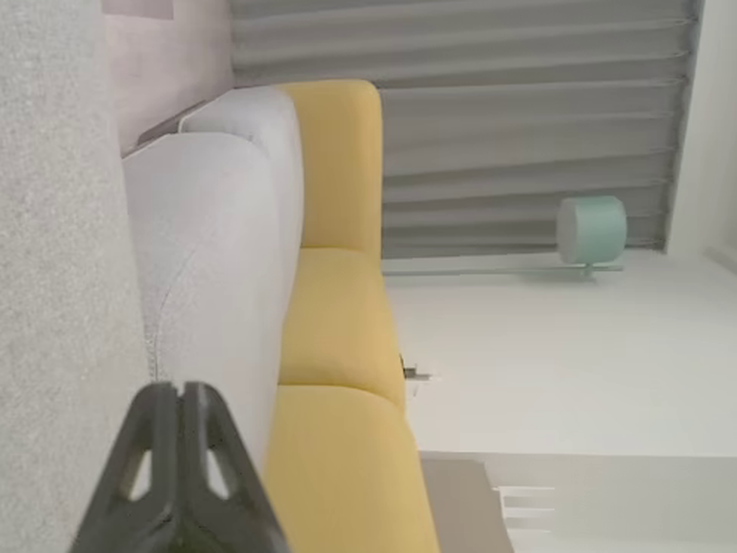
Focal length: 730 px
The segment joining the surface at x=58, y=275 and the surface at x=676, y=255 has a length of 3.98 m.
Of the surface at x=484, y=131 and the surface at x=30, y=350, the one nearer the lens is the surface at x=30, y=350.
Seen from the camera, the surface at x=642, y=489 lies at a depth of 2.13 m.
